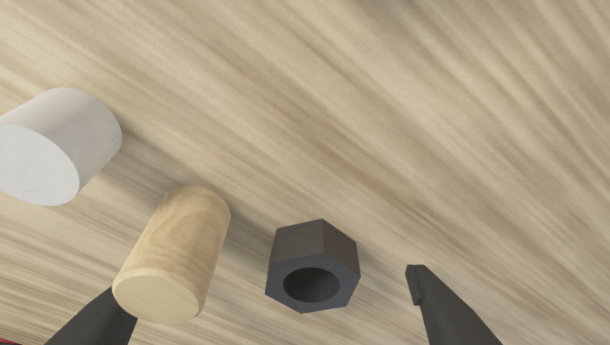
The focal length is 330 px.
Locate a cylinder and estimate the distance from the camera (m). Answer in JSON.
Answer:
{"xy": [174, 257], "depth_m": 0.089}

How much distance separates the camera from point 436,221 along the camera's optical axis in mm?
123

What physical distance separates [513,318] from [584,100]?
113 mm

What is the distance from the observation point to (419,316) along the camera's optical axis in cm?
15.9

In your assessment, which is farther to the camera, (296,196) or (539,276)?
(539,276)

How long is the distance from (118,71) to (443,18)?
9.0cm

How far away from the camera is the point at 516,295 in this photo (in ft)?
0.484

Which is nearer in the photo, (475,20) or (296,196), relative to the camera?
(475,20)

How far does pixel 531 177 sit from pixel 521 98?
31 millimetres

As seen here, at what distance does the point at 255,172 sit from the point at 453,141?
0.214ft

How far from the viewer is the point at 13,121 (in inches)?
3.03

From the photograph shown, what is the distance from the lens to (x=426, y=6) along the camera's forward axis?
0.268 ft

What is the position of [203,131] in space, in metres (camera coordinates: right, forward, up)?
(-0.032, 0.103, 0.013)

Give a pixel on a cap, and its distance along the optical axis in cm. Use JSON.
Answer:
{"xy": [55, 145], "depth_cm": 7.9}

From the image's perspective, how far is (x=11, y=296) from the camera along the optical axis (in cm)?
15.6

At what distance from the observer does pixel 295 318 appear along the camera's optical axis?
0.162 meters

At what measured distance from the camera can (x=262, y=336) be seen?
172mm

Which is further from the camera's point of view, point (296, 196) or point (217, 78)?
point (296, 196)

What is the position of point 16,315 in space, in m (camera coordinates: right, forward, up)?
(-0.146, 0.165, -0.072)

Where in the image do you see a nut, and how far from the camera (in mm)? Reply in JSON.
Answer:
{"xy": [312, 282], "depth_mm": 133}
